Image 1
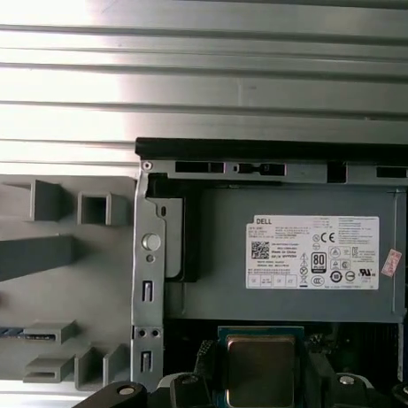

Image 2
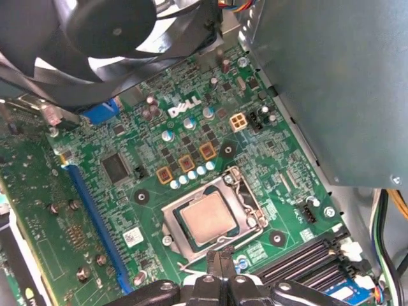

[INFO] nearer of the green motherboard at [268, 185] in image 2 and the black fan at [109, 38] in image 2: the black fan
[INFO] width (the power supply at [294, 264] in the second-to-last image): 8 cm
